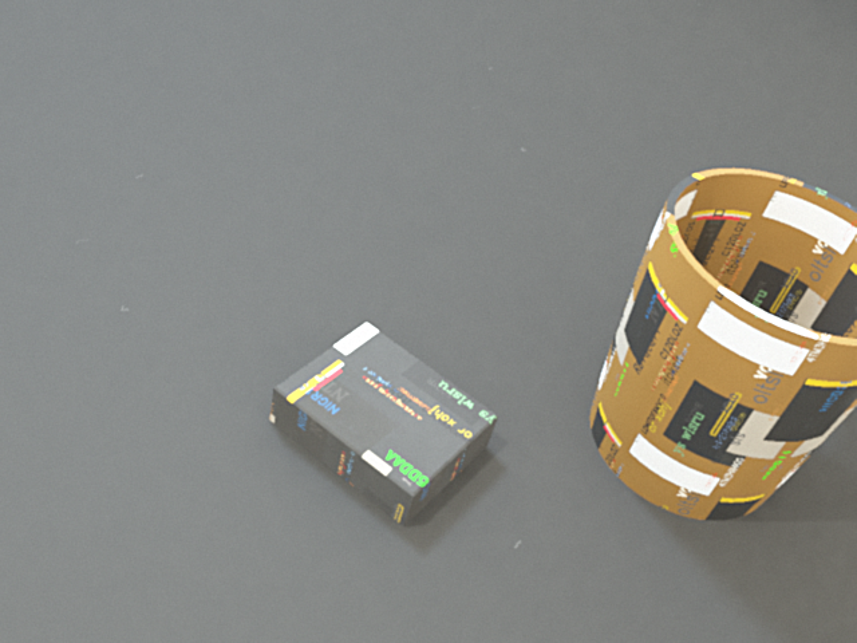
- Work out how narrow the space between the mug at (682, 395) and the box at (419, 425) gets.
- 4.5 cm
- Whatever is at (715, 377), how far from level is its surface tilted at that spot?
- 87°
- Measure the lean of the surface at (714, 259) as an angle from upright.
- 3°
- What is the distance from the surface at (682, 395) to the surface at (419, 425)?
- 9.3 cm
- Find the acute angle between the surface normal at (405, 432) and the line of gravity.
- 0°
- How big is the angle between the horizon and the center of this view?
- 42°
